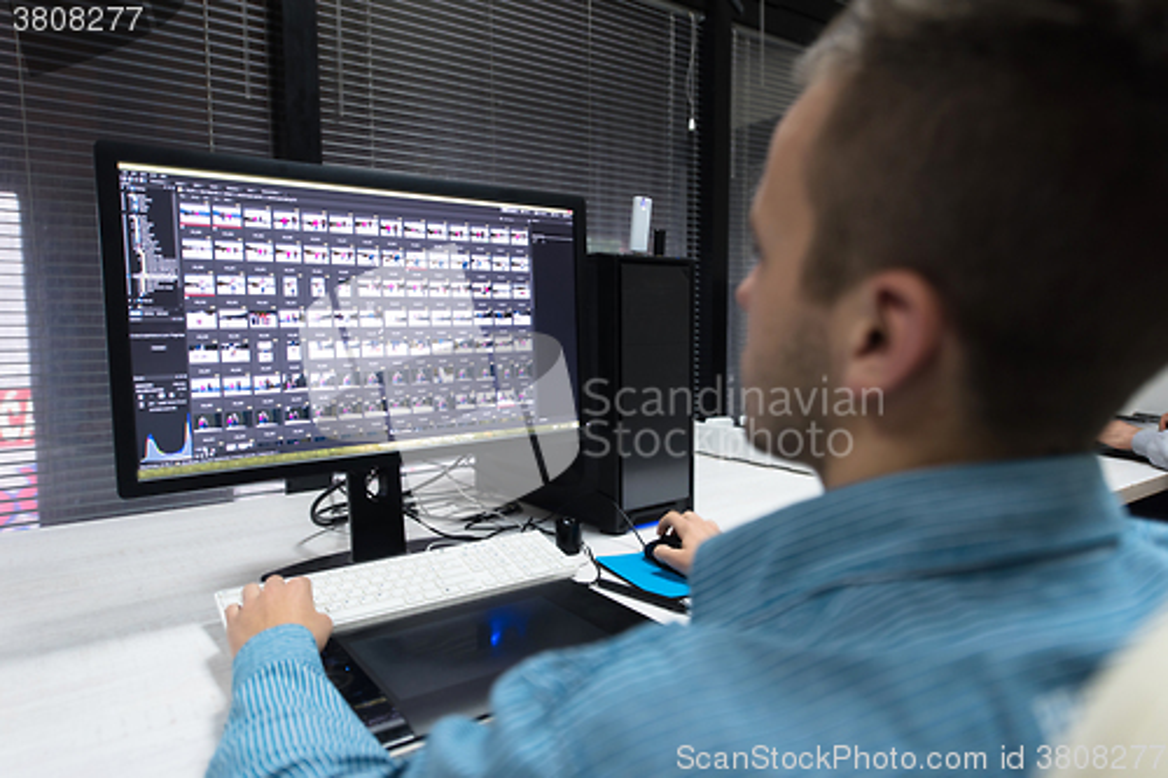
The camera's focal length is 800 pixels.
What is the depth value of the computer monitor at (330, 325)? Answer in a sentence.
Measured from the camera, the computer monitor at (330, 325) is 36.1in away.
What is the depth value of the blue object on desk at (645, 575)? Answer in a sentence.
Measured from the camera, the blue object on desk at (645, 575) is 37.9in away.
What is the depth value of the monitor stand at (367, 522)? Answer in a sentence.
Measured from the camera, the monitor stand at (367, 522) is 38.9in away.
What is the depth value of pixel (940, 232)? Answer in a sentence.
Measured from the camera, pixel (940, 232) is 17.9in away.
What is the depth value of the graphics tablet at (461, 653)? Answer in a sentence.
Measured from the camera, the graphics tablet at (461, 653) is 29.9in away.
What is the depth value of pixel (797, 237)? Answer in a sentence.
Measured from the camera, pixel (797, 237) is 20.6in away.
